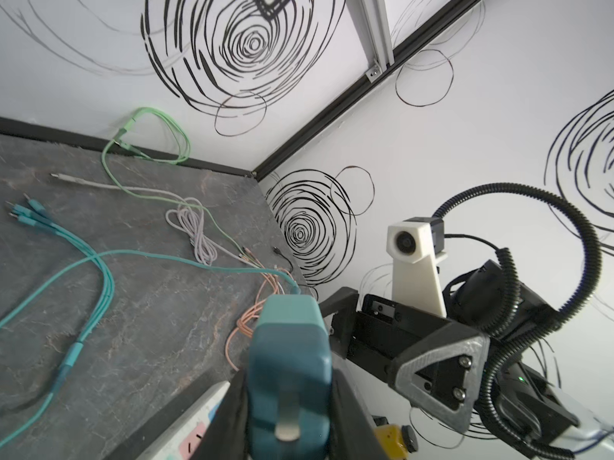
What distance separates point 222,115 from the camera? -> Roughly 0.506 metres
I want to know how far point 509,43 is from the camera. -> Roughly 0.563 metres
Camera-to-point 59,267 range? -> Roughly 0.254 metres
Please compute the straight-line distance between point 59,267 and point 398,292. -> Roughly 0.354 metres
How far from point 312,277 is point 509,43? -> Roughly 0.658 metres
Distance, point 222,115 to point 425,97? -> Roughly 0.463 metres
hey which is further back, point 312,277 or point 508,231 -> Point 312,277
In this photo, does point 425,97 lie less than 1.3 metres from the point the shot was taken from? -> Yes
